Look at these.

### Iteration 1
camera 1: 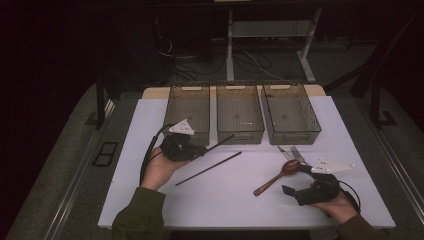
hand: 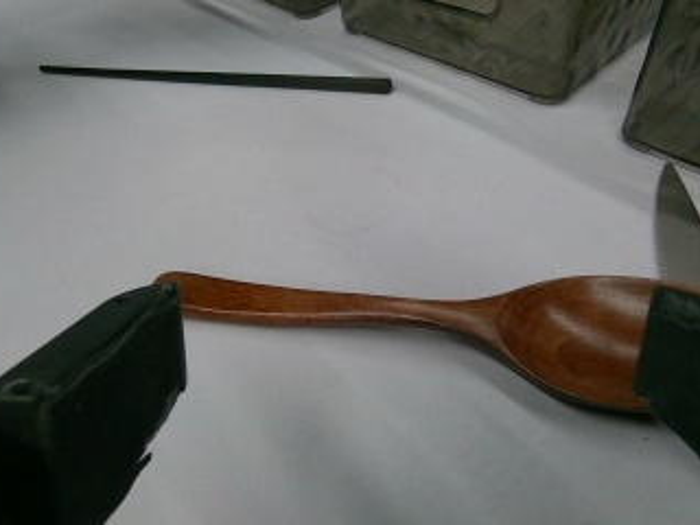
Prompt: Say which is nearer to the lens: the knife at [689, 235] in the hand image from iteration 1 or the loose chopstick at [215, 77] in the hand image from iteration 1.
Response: knife


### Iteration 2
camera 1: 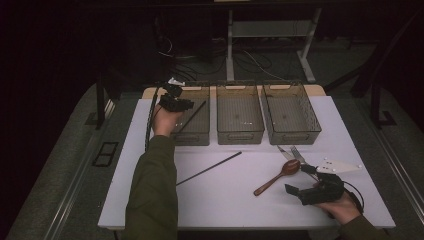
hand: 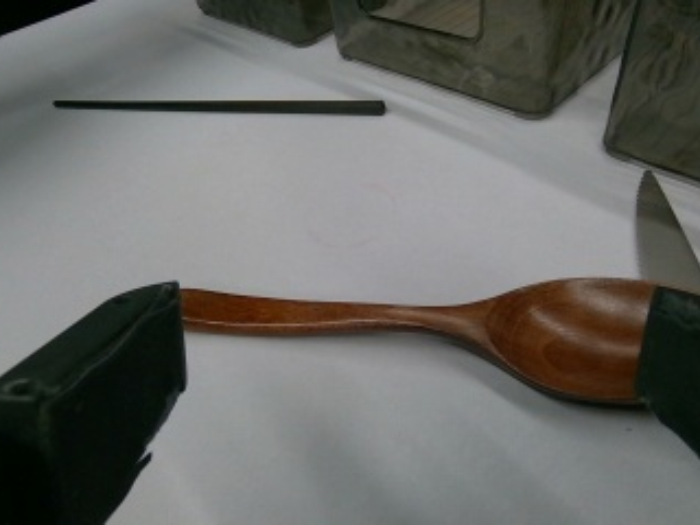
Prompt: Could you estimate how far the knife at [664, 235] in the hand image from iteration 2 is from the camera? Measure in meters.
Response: 0.164


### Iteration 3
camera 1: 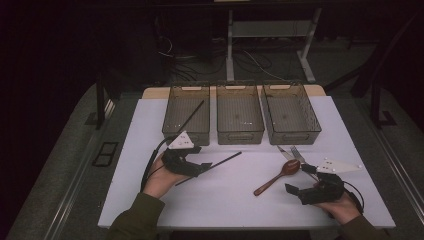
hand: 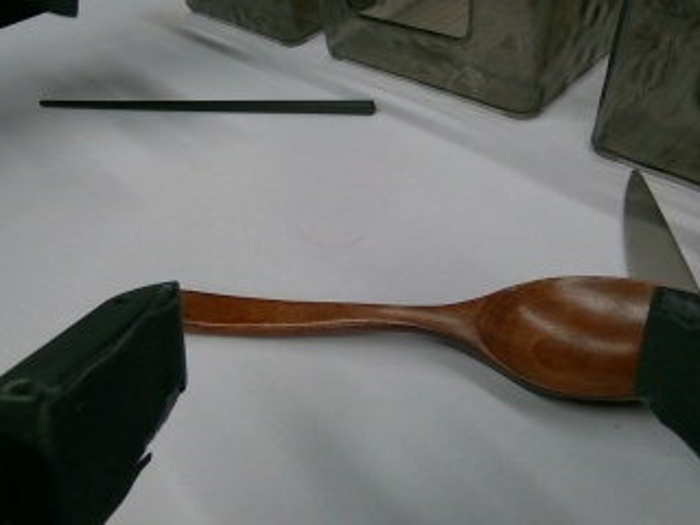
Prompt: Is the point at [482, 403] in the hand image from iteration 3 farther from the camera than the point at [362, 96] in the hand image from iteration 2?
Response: no

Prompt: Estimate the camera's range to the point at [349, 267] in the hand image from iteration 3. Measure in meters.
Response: 0.183

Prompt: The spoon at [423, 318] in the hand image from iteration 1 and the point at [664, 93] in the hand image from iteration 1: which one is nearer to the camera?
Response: spoon at [423, 318] in the hand image from iteration 1

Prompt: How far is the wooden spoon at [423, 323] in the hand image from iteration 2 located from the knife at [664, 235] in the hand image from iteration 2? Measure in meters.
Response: 0.093

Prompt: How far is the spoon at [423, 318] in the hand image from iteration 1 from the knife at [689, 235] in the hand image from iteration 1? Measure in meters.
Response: 0.095

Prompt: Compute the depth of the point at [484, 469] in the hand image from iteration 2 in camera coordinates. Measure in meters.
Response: 0.127

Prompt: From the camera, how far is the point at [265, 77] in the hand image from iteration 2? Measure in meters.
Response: 0.307

